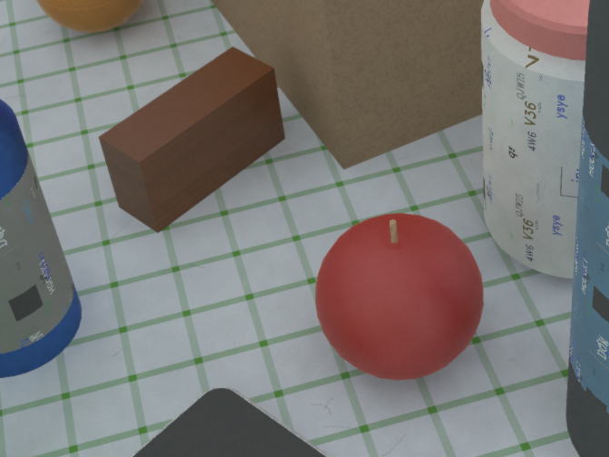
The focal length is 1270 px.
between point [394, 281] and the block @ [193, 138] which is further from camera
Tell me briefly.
The block @ [193, 138] is more distant.

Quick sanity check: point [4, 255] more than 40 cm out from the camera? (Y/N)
Y

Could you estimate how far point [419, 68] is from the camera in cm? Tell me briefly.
Approximately 58.1 cm.

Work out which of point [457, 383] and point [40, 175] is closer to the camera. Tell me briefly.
I'd say point [457, 383].

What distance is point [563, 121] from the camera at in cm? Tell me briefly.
Roughly 47.0 cm.

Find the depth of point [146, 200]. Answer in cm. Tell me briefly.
I'd say 57.1 cm.

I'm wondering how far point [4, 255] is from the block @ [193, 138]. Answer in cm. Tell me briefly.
Around 11.7 cm.

